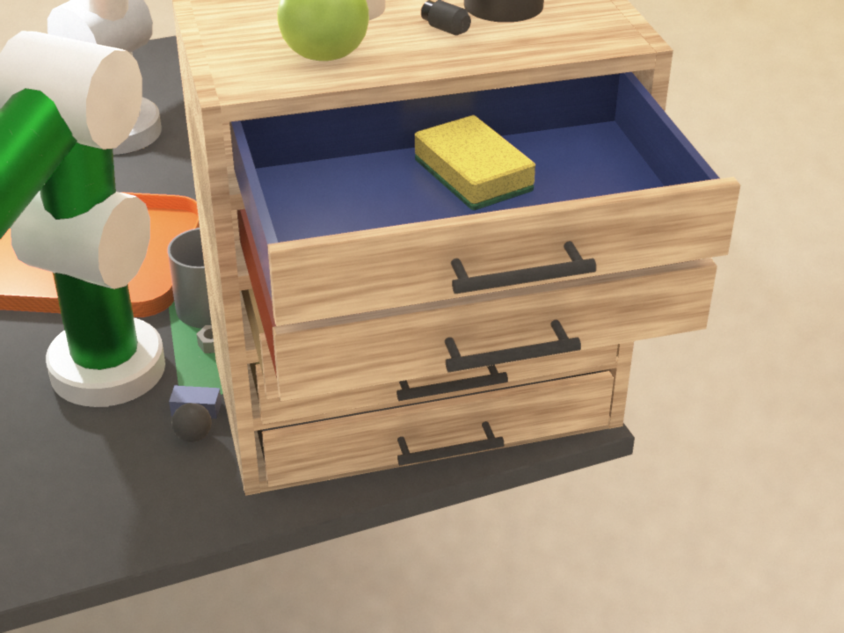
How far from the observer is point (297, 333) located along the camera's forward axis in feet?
3.346

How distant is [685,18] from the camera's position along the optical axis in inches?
146.28

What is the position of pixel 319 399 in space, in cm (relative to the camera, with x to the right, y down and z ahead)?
(-10.2, 8.2, 129.4)

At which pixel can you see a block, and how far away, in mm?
(196, 396), 1453 mm

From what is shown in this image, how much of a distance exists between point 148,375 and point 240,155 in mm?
467

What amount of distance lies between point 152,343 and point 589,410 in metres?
0.507

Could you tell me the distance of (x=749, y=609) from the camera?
204.7cm

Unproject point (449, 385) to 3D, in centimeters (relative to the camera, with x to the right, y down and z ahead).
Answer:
(2.7, 6.8, 128.2)

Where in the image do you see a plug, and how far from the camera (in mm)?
(446, 17), 1176 mm

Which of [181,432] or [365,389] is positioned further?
[181,432]

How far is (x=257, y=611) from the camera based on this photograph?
2.041m

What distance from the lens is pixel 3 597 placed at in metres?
1.257

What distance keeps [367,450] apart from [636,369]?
4.076 ft

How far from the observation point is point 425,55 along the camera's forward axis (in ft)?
3.798

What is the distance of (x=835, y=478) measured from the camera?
2275 millimetres

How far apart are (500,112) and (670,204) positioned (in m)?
0.239

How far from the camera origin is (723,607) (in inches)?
80.76

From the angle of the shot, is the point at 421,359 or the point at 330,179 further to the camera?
the point at 330,179

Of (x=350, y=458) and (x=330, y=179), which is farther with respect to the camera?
(x=350, y=458)
